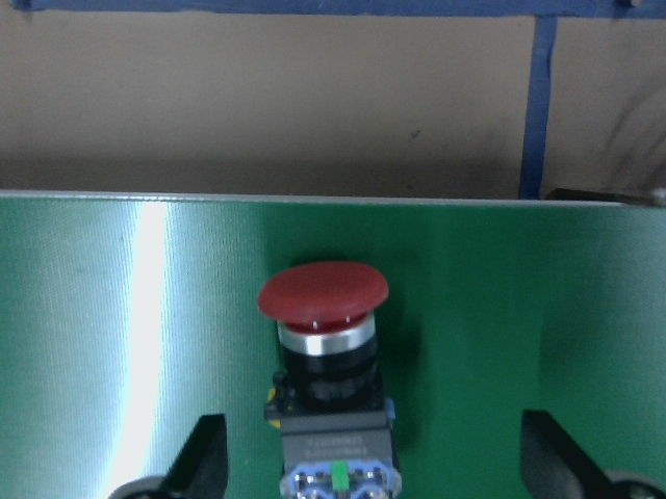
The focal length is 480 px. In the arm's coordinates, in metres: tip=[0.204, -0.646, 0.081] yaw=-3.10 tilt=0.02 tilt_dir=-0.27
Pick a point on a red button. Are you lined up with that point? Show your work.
Red button: at (319, 293)
Where the gripper would land: (370, 423)
Error right in the image ≈ -0.015 m
Error up in the image ≈ 0.047 m
Image right, in the arm's axes = (cos(yaw), sin(yaw)) = (cos(-3.10), sin(-3.10)) = (-0.999, -0.042)
Image up, in the arm's axes = (-sin(yaw), cos(yaw)) = (0.042, -0.999)
Move = error right × image right + error up × image up = -0.015 × (-0.999, -0.042) + 0.047 × (0.042, -0.999) = (0.017, -0.046) m
Target = tip + move = (0.204, -0.646) + (0.017, -0.046) = (0.221, -0.692) m
Length of the move = √(0.017² + (-0.046)²) = 0.049 m
Lined up (within 0.02 m)? 0.049 ≥ 0.02, so no
